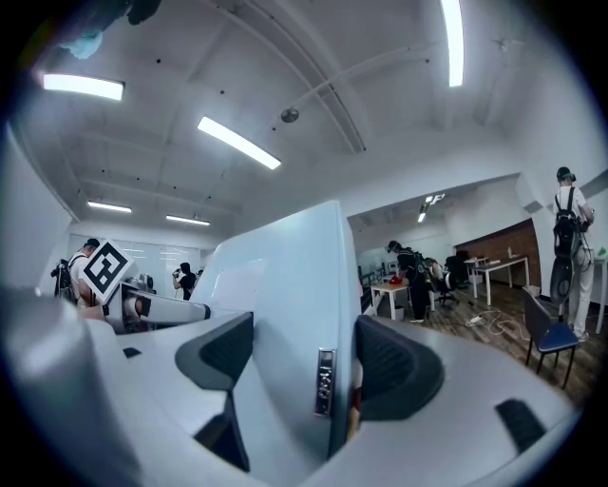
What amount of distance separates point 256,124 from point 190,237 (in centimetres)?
435.8

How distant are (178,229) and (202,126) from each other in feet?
14.343

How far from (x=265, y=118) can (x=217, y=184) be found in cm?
239.5

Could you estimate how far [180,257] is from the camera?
4006mm

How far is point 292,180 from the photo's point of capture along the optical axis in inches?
139.22

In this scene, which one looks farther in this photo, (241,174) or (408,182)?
(241,174)

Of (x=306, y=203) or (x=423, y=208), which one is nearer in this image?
(x=306, y=203)

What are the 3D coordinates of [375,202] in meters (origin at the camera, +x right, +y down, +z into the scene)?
(1.237, -0.746, 2.290)

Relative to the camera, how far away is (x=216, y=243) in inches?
196.41

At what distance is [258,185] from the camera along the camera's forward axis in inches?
148.24

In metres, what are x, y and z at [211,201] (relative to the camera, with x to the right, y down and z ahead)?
(-3.107, -1.453, 4.155)

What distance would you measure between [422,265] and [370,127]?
2720 millimetres

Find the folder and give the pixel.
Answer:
(285, 323)

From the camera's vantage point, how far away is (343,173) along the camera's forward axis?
2707mm

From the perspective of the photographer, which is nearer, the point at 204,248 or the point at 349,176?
the point at 349,176

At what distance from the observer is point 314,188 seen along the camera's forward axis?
310.3 cm

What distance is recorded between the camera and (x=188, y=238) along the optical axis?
13.855 ft

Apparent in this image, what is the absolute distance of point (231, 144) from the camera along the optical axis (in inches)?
58.01
